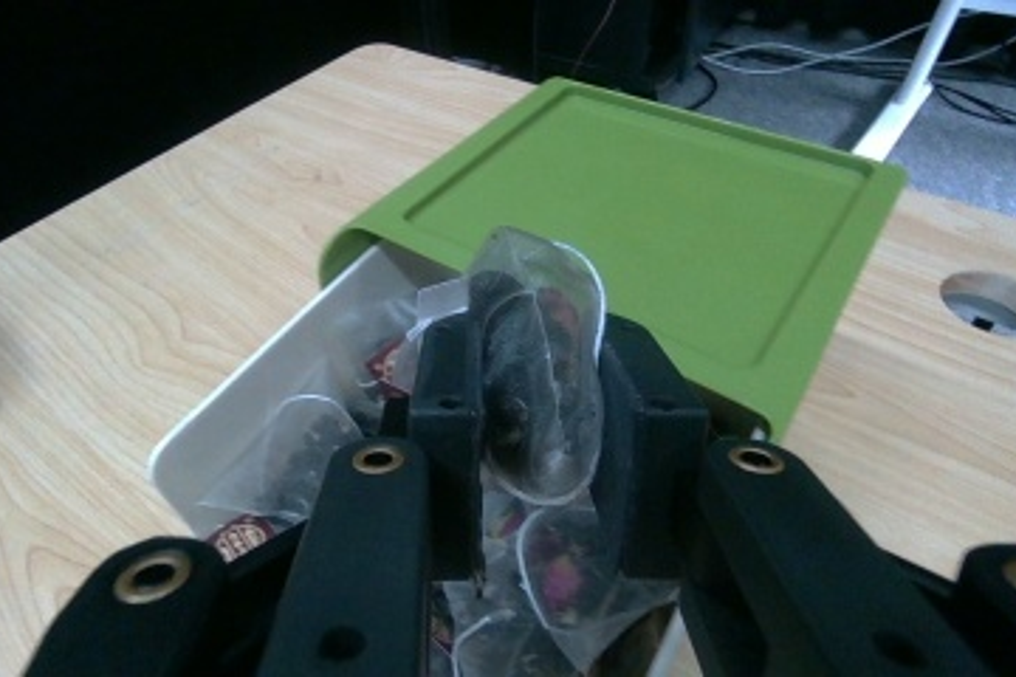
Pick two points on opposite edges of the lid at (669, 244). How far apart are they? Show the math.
Physical size ≈ 13.7 cm
Opposite edges: (430, 164), (842, 302)
Apparent size = √((842 − 430)² + (302 − 164)²) = 434 px
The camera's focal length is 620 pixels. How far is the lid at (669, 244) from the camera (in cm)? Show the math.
Depth = focal length × physical size / apparent size = 620 × 13.7 / 434 = 19.6 cm
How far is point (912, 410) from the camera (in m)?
0.28
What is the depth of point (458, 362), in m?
0.09
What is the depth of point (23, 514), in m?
0.28
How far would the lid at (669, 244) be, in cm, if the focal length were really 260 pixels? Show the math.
Depth = focal length × physical size / apparent size = 260 × 13.7 / 434 = 8.2 cm
